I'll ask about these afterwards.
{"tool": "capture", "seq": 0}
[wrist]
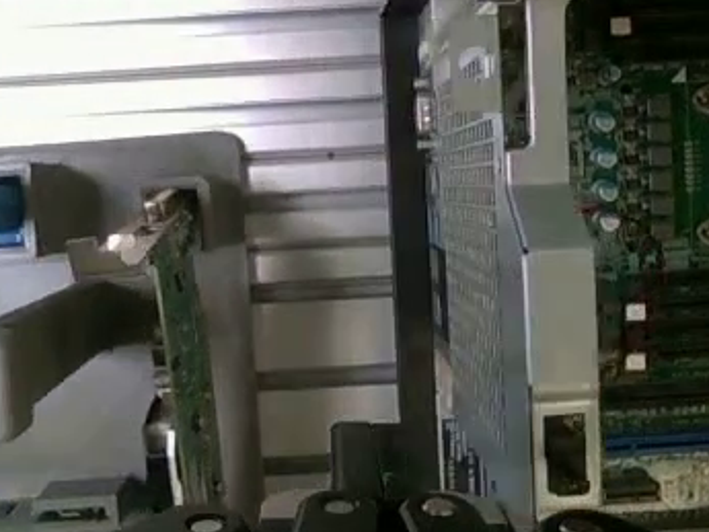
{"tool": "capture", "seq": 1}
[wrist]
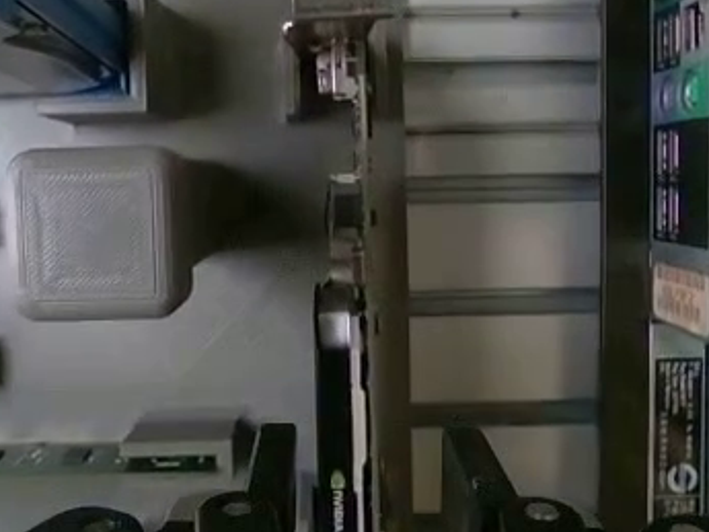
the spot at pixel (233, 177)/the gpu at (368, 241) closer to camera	the gpu at (368, 241)
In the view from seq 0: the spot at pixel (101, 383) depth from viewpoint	35.4 centimetres
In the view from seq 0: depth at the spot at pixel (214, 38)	35.2 centimetres
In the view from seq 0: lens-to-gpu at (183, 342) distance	28.2 centimetres
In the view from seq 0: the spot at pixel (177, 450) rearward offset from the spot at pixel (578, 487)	7.2 centimetres
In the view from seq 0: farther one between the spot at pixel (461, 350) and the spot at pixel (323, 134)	the spot at pixel (323, 134)
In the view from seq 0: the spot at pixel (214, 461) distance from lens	32.6 centimetres
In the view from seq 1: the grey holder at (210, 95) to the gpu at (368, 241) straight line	9.6 centimetres
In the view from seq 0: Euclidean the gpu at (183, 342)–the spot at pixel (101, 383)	9.2 centimetres
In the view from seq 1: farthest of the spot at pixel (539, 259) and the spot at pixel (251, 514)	the spot at pixel (539, 259)
